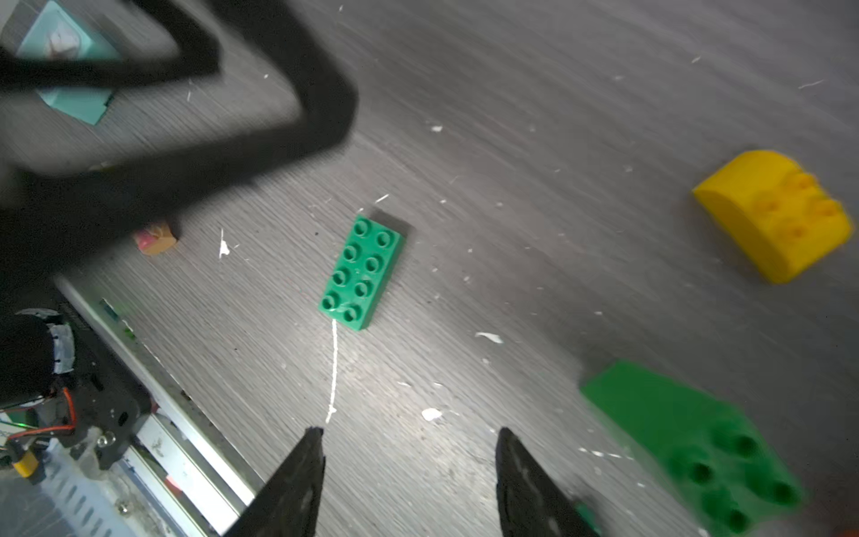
The gap between the jaw tips and the green lego brick at (374, 243) is about 117 millimeters.
To bring the tool in line with the yellow brick at (762, 196), nudge it right.
To be level with the yellow brick at (762, 196), the gripper must still advance 88 millimeters.
